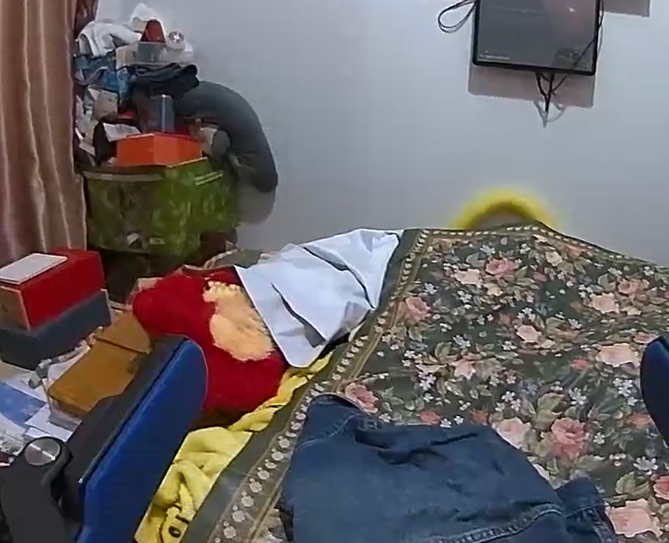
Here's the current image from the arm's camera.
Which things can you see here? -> I can see a floral bed cover, dark blue denim, a pale folded cloth, a fluffy red item, a yellow blanket, several boxes, a curtain and a wall-mounted screen.
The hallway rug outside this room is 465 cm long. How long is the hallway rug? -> 465 cm
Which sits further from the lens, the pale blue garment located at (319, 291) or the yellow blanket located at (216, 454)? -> pale blue garment
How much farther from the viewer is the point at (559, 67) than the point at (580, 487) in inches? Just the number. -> 40.5
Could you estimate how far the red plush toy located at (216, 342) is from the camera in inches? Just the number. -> 29.2
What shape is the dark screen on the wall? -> It is rectangular.
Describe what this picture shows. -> A cluttered bedroom with clothes lying on a flower-patterned bed cover, boxes and piled belongings to the left, and a dark screen on the pale wall.
